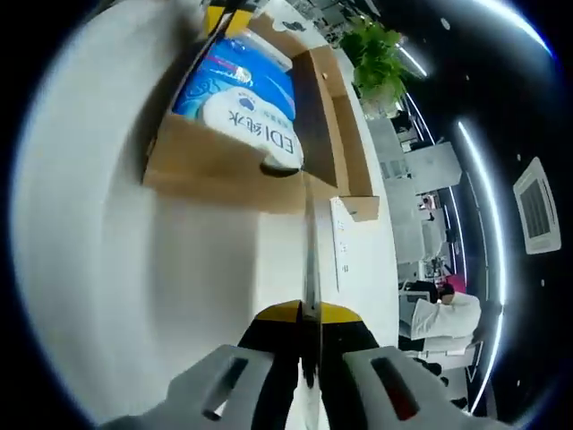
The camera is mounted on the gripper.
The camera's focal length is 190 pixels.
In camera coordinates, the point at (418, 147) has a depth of 426.1 cm.
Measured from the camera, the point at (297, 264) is 25.2 cm away.
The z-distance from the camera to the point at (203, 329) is 13.2 cm.
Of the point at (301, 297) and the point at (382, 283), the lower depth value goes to the point at (301, 297).
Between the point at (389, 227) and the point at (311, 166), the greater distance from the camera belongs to the point at (389, 227).
